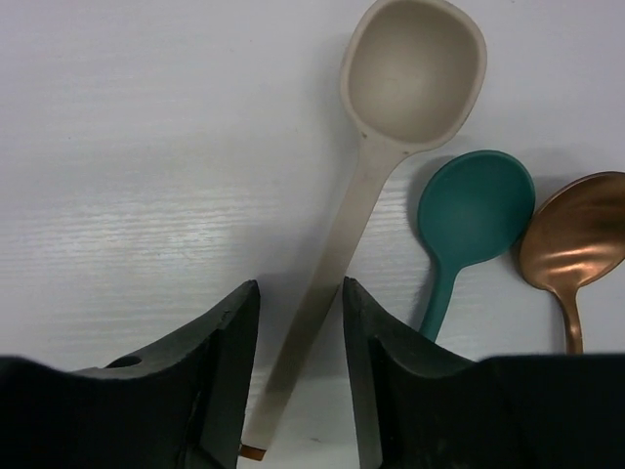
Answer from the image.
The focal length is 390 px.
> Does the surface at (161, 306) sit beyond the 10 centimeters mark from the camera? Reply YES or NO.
YES.
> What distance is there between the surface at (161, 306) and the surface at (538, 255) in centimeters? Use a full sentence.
A string stretched from the surface at (161, 306) to the surface at (538, 255) would measure 14.5 centimeters.
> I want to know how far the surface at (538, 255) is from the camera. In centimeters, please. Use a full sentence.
Relative to the camera, the surface at (538, 255) sits at a depth of 14.5 centimeters.
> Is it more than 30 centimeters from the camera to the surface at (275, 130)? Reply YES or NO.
NO.
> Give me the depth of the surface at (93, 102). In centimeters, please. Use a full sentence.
The camera sees the surface at (93, 102) at a depth of 14.0 centimeters.
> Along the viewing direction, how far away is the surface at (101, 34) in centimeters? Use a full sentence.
The depth of the surface at (101, 34) is 13.8 centimeters.
